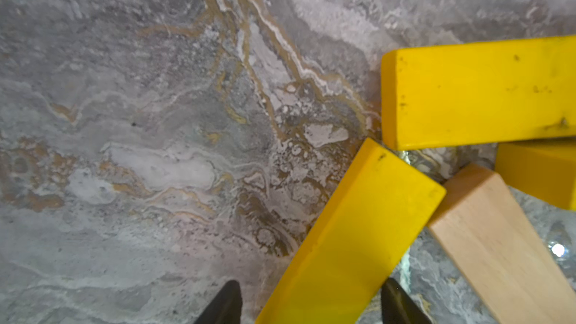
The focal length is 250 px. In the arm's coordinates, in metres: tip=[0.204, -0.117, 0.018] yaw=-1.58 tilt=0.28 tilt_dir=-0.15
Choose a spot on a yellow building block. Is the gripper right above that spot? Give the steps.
Yellow building block: pixel (384, 202)
Where the gripper would land: (312, 290)
Gap right in the image ≈ 0.024 m
Gap up in the image ≈ 0.036 m
Image right, in the arm's axes = (cos(yaw), sin(yaw)) = (cos(-1.58), sin(-1.58)) = (-0.009, -1.000)
Image up, in the arm's axes = (-sin(yaw), cos(yaw)) = (1.000, -0.009)
Move = gap right * image right + gap up * image up = 0.024 * (-0.009, -1.000) + 0.036 * (1.000, -0.009) = (0.036, -0.024) m
Goal = tip + move = (0.204, -0.117) + (0.036, -0.024) = (0.240, -0.141) m
Length of the move = sqrt(0.036^2 + (-0.024)^2) = 0.043 m
Lined up (within 0.02 m)? 0.043 >= 0.02, so no
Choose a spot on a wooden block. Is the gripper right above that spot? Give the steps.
Wooden block: pixel (481, 227)
Where the gripper would land: (312, 290)
Gap right in the image ≈ 0.059 m
Gap up in the image ≈ 0.027 m
Image right, in the arm's axes = (cos(yaw), sin(yaw)) = (cos(-1.58), sin(-1.58)) = (-0.009, -1.000)
Image up, in the arm's axes = (-sin(yaw), cos(yaw)) = (1.000, -0.009)
Move = gap right * image right + gap up * image up = 0.059 * (-0.009, -1.000) + 0.027 * (1.000, -0.009) = (0.026, -0.059) m
Goal = tip + move = (0.204, -0.117) + (0.026, -0.059) = (0.230, -0.176) m
Length of the move = sqrt(0.026^2 + (-0.059)^2) = 0.064 m
Lined up (within 0.02 m)? 0.064 >= 0.02, so no
